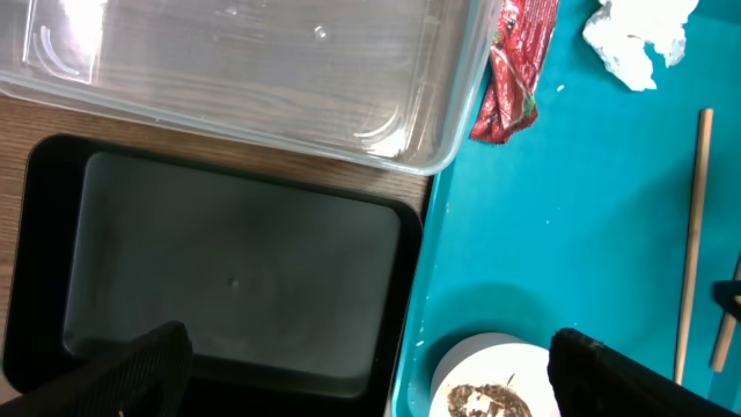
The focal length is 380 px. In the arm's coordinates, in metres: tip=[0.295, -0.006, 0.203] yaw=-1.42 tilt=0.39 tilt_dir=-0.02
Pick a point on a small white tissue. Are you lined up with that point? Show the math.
Small white tissue: at (631, 22)
Going straight down, the gripper lands at: (351, 230)
Error right in the picture ≈ 0.200 m
Error up in the picture ≈ 0.157 m
Picture right, in the arm's axes = (cos(yaw), sin(yaw)) = (cos(-1.42), sin(-1.42)) = (0.150, -0.989)
Picture up, in the arm's axes = (-sin(yaw), cos(yaw)) = (0.989, 0.150)
Move = error right × picture right + error up × picture up = 0.200 × (0.150, -0.989) + 0.157 × (0.989, 0.150) = (0.185, -0.174) m
New position = tip + move = (0.295, -0.006) + (0.185, -0.174) = (0.480, -0.180) m
Length of the move = √(0.185² + (-0.174)²) = 0.254 m
Lined up (within 0.02 m)? 0.254 ≥ 0.02, so no
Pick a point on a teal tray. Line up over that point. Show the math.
Teal tray: at (559, 213)
Going straight down, the gripper lands at: (351, 230)
Error right in the picture ≈ 0.172 m
Error up in the picture ≈ 0.014 m
Picture right, in the arm's axes = (cos(yaw), sin(yaw)) = (cos(-1.42), sin(-1.42)) = (0.150, -0.989)
Picture up, in the arm's axes = (-sin(yaw), cos(yaw)) = (0.989, 0.150)
Move = error right × picture right + error up × picture up = 0.172 × (0.150, -0.989) + 0.014 × (0.989, 0.150) = (0.040, -0.168) m
New position = tip + move = (0.295, -0.006) + (0.040, -0.168) = (0.335, -0.174) m
Length of the move = √(0.040² + (-0.168)²) = 0.173 m
Already lined up (within 0.02 m)? 0.173 ≥ 0.02, so no
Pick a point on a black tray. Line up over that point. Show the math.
Black tray: at (163, 238)
Going straight down, the gripper lands at: (351, 230)
Error right in the picture ≈ -0.151 m
Error up in the picture ≈ -0.006 m
Picture right, in the arm's axes = (cos(yaw), sin(yaw)) = (cos(-1.42), sin(-1.42)) = (0.150, -0.989)
Picture up, in the arm's axes = (-sin(yaw), cos(yaw)) = (0.989, 0.150)
Move = error right × picture right + error up × picture up = -0.151 × (0.150, -0.989) + (-0.006) × (0.989, 0.150) = (-0.029, 0.148) m
New position = tip + move = (0.295, -0.006) + (-0.029, 0.148) = (0.266, 0.142) m
Length of the move = √((-0.029)² + 0.148²) = 0.151 m
Already lined up (within 0.02 m)? 0.151 ≥ 0.02, so no
